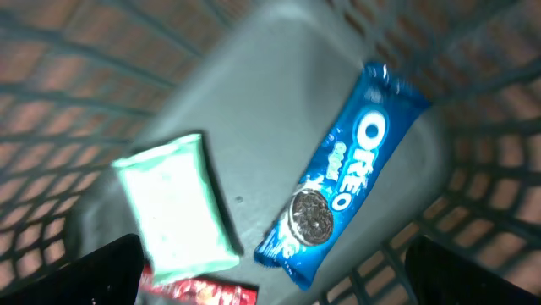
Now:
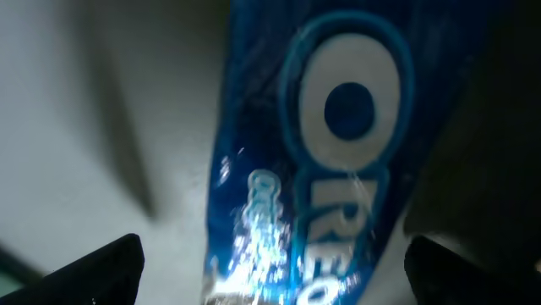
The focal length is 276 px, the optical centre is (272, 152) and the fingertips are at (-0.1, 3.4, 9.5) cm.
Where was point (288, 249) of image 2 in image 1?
[339, 174]
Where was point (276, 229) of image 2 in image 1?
[338, 165]
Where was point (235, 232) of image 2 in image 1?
[323, 163]
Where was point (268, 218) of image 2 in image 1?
[337, 160]
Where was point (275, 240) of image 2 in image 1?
[336, 169]
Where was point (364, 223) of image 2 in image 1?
[367, 170]
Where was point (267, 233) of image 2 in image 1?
[334, 166]
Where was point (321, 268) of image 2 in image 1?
[347, 188]
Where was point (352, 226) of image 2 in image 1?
[363, 171]
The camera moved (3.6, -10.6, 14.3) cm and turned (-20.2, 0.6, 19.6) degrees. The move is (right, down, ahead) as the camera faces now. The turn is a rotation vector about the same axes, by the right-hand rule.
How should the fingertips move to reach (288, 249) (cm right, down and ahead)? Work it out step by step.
In image 1: (339, 174)
Lens distortion: small
With the camera's turn undone = (339, 174) rotated by (20.2, -0.6, -19.6) degrees = (326, 52)
Parallax in y = 52 − 249 = -197 px
Pixels from centre = 52 − 152 = -100 px
Depth = (focal length × move down − pixels from centre × move ahead) / parallax = (276 × (-10.6) − (-100) × 14.3) / (-197) = (-2925.6 − (-1430)) / (-197) = -1495.6 / (-197) = 7.6 cm
Right of the camera = (x − centre x) × depth / focal length = (288 − 272) × 7.6 / 276 = 0.4 cm
Down from the camera = (y − centre y) × depth / focal length = (249 − 152) × 7.6 / 276 = 2.7 cm
Offset = (right, down, depth) − fingertips = (0.4, 2.7, 7.6) − (-0.1, 3.4, 9.5) = (0.5, -0.7, -1.9) cm
If I closed now, would that point be between the fingertips? maybe
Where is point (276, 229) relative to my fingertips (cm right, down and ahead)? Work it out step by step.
In image 1: (338, 165)
Lens distortion: small
With the camera's turn undone = (338, 165) rotated by (20.2, -0.6, -19.6) degrees = (322, 43)
Parallax in y = 43 − 229 = -186 px
Pixels from centre = 43 − 152 = -109 px
Depth = (focal length × move down − pixels from centre × move ahead) / parallax = (276 × (-10.6) − (-109) × 14.3) / (-186) = (-2925.6 − (-1558.7)) / (-186) = -1366.9 / (-186) = 7.3 cm
Right of the camera = (x − centre x) × depth / focal length = (276 − 272) × 7.3 / 276 = 0.1 cm
Down from the camera = (y − centre y) × depth / focal length = (229 − 152) × 7.3 / 276 = 2.0 cm
Offset = (right, down, depth) − fingertips = (0.1, 2.0, 7.3) − (-0.1, 3.4, 9.5) = (0.2, -1.4, -2.2) cm
If I closed now, would that point be between the fingertips? no
